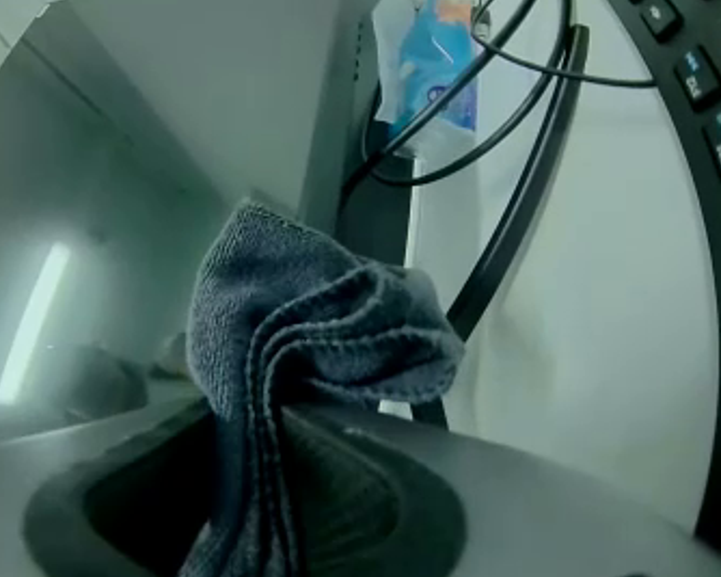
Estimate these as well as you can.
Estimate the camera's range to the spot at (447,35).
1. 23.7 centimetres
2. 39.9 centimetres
1
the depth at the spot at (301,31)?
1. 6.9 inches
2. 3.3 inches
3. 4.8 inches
1
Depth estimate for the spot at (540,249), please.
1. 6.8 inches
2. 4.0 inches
1
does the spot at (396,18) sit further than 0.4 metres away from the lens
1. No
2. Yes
1
